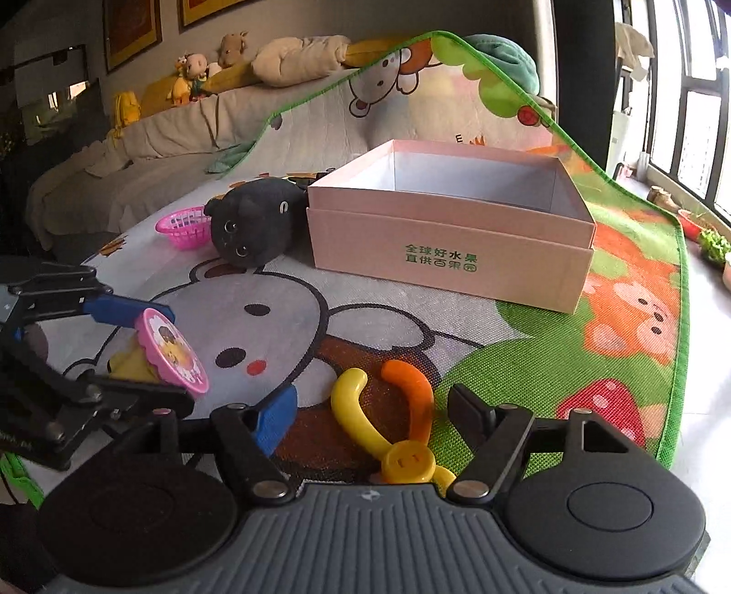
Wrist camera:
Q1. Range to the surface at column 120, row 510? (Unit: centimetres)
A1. 4.0

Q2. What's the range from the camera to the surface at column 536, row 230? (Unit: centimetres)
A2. 18.4

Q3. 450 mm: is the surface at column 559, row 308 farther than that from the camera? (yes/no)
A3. no

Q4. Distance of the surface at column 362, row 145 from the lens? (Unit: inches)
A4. 28.0

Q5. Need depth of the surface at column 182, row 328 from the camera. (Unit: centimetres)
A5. 22.1

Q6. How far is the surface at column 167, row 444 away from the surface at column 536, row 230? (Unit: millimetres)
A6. 206

